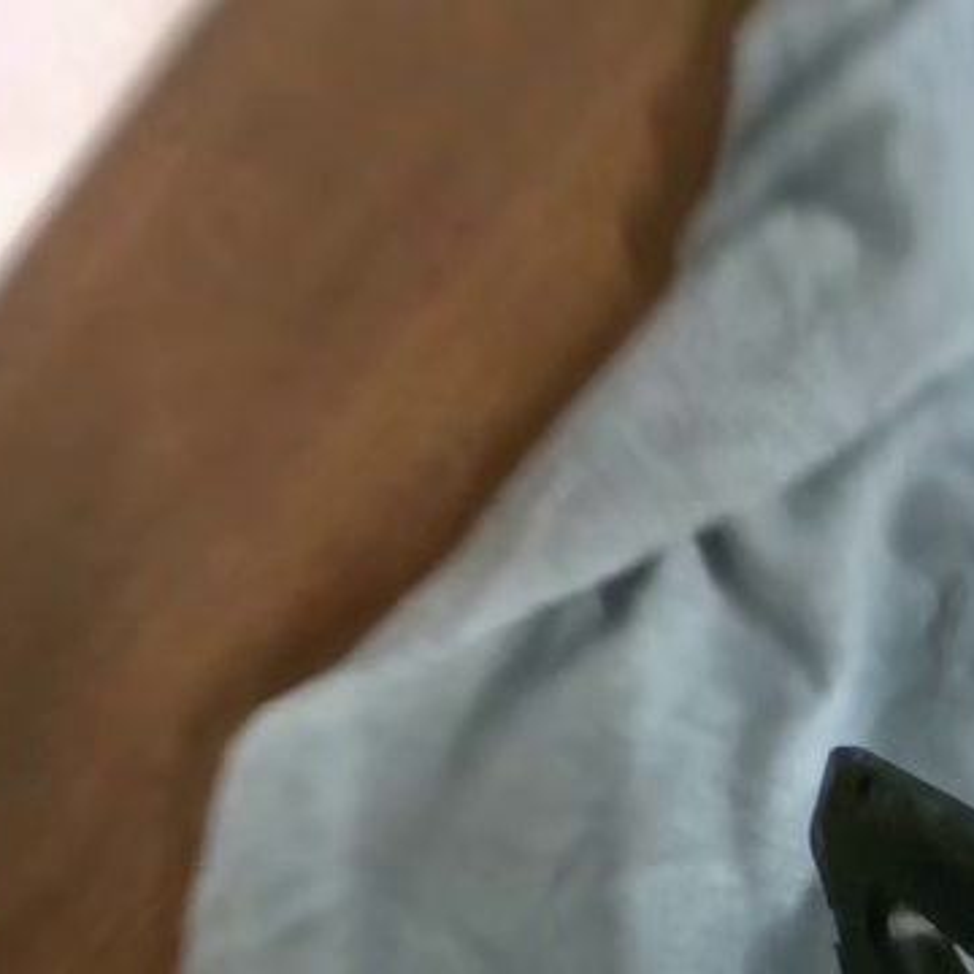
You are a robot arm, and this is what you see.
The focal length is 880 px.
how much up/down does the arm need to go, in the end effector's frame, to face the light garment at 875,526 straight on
0.013 m up.
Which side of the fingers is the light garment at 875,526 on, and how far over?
0.068 m right.
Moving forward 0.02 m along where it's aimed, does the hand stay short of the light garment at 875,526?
Yes.
